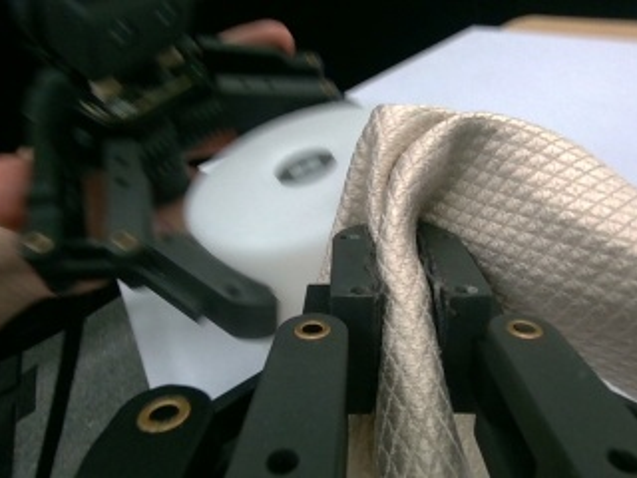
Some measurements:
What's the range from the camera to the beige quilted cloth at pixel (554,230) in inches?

3.2

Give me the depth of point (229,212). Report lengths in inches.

5.4

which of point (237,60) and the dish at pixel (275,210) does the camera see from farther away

point (237,60)

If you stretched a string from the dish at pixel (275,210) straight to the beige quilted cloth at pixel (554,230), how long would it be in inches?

3.1

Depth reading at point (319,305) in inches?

3.3

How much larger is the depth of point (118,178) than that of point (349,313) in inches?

3.3

